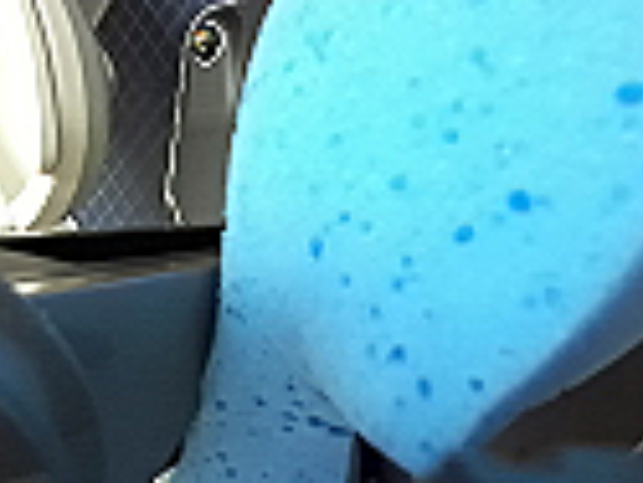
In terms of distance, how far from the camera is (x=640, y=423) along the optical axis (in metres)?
0.35

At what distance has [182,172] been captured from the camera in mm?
582

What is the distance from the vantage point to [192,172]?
0.57 m

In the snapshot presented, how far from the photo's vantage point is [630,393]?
34.6 cm

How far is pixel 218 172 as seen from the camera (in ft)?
1.80

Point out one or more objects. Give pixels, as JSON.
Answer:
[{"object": "bright blue speckled sponge", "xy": [465, 192]}]

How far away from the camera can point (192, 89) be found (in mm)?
572

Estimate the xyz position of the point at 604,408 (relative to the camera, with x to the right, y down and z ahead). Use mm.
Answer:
(222, 131, 351)

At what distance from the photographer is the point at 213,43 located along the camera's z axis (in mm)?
558

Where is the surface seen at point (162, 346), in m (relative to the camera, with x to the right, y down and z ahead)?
(-0.043, 0.028, 0.119)

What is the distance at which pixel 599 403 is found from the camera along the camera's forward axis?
1.153 ft
